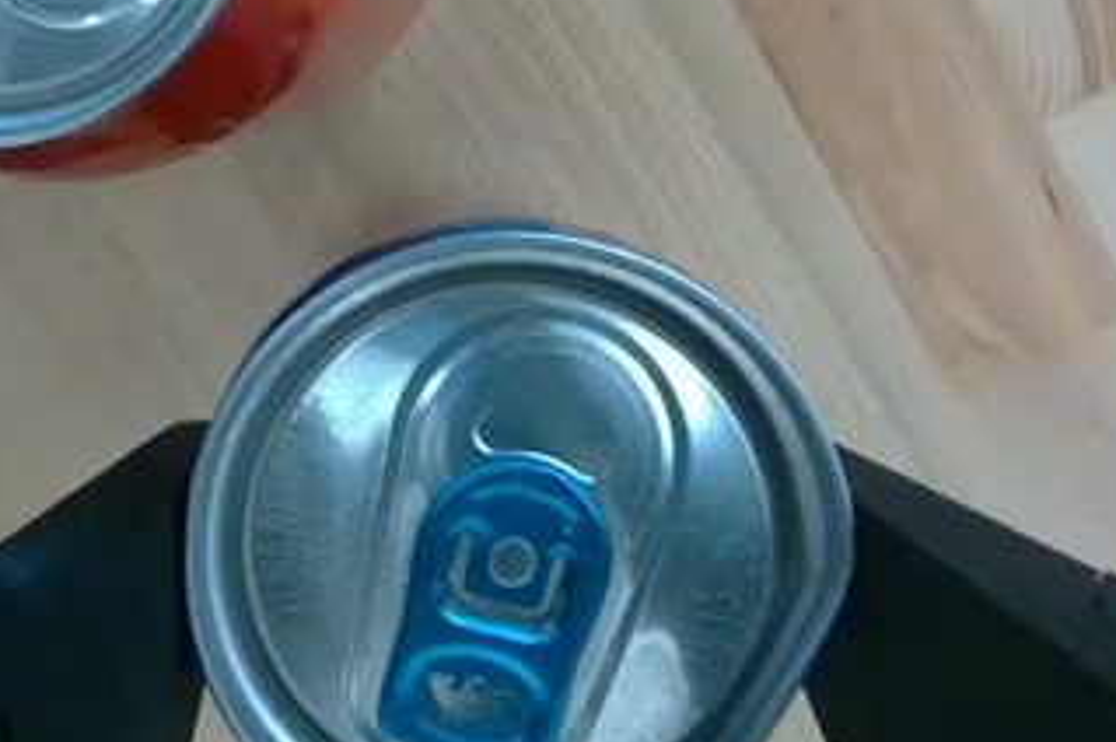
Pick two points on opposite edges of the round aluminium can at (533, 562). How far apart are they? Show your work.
Actual span: about 5.0 cm
Opposite edges: (221, 406), (793, 692)
Span in the image = sqrt((793 - 221)^2 + (692 - 406)^2) = 640 px
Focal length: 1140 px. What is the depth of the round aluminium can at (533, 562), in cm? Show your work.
Distance = focal length * actual span / span in the image = 1140 * 5.0 / 640 = 8.9 cm
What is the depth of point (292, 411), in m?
0.09
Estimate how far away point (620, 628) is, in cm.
8.8
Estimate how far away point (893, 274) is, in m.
0.26
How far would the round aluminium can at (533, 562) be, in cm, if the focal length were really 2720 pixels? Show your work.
Distance = focal length * actual span / span in the image = 2720 * 5.0 / 640 = 21.2 cm
